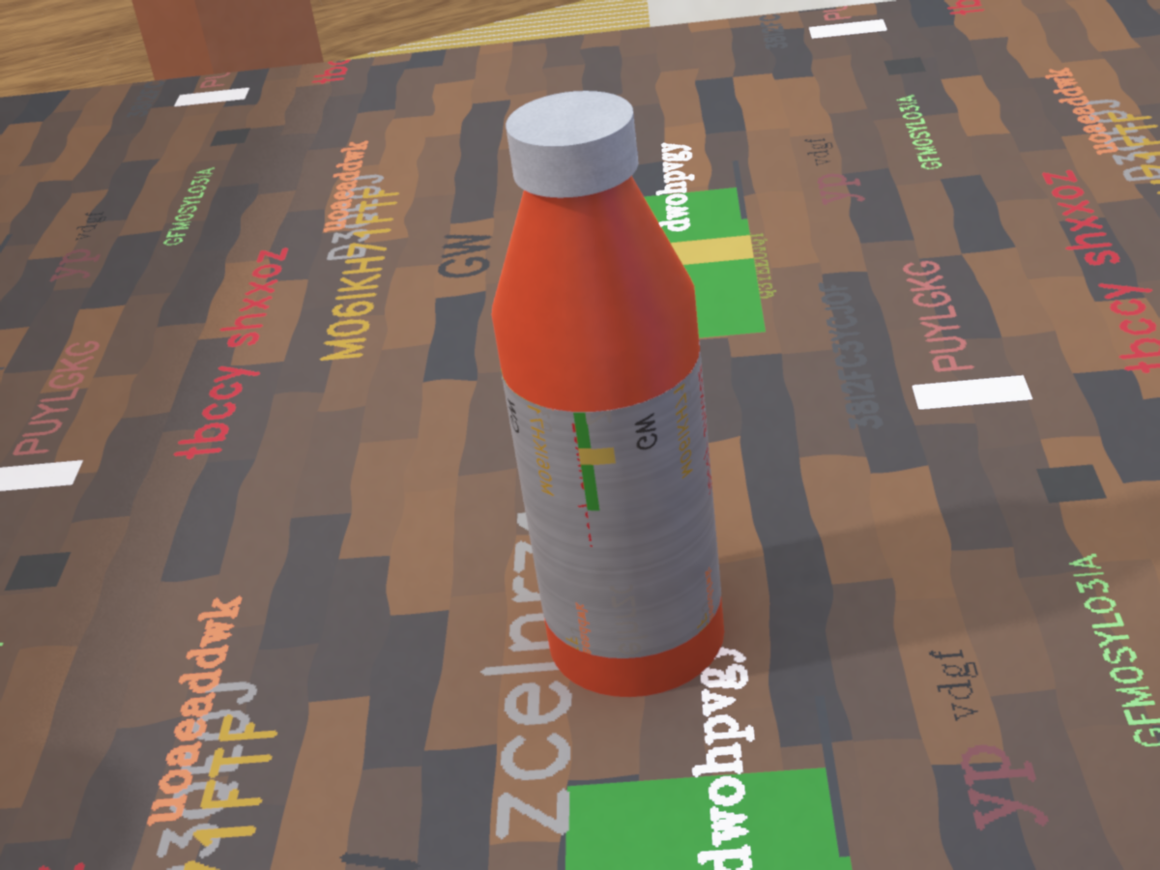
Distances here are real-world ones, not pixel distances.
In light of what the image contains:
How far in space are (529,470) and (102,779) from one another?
0.495ft

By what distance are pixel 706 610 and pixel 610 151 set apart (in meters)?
0.140

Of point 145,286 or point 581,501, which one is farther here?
point 145,286

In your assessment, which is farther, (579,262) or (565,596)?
(565,596)

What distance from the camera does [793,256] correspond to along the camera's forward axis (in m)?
0.635

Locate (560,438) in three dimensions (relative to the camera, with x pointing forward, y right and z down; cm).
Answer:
(39.7, -0.5, 0.1)

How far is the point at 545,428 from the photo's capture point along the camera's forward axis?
39.8cm

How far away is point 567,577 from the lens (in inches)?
16.78

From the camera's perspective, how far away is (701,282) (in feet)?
2.057

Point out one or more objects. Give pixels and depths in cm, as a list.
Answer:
- bottle [606, 406]: 38.9 cm

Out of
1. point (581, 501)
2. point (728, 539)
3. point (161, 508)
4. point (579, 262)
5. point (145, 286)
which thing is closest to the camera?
point (579, 262)

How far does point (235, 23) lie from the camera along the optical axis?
1544 mm

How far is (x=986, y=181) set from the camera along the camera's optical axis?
2.191 feet

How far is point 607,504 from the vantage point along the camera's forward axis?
1.332 feet

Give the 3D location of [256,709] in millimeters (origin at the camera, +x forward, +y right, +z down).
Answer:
(459, -93, 79)

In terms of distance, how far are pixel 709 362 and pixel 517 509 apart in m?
0.103

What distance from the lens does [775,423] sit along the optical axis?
0.544 m

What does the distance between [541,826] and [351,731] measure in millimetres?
68
